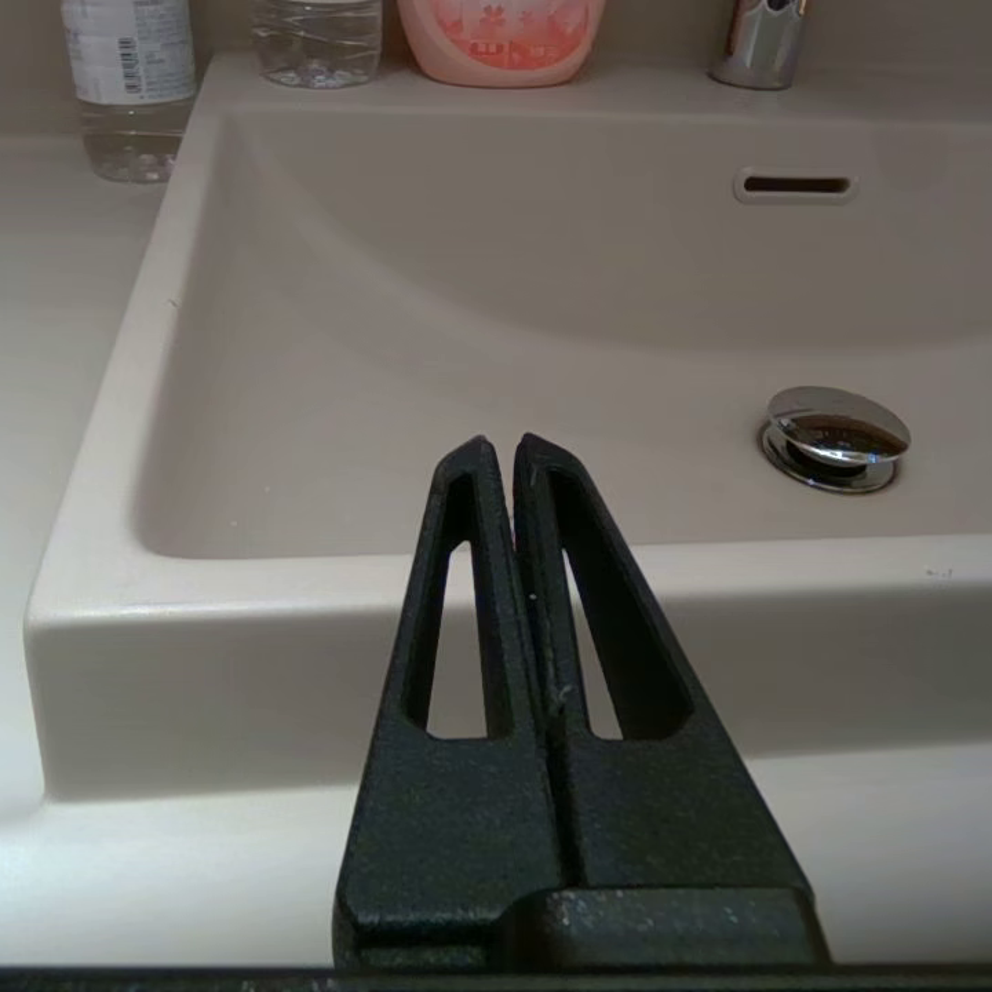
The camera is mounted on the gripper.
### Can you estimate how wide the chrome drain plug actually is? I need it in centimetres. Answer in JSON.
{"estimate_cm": 6.5}

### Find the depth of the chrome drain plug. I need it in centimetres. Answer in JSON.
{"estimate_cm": 41.4}

